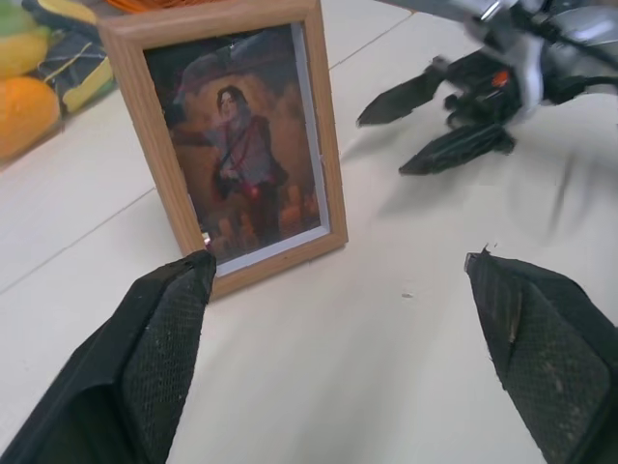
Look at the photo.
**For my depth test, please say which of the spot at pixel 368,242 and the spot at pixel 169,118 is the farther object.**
The spot at pixel 368,242

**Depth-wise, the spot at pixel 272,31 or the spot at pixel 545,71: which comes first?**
The spot at pixel 272,31

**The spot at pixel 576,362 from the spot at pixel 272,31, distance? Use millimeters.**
About 195 millimeters

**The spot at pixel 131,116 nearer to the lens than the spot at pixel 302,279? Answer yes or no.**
Yes

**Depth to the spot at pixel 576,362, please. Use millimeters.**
About 61 millimeters

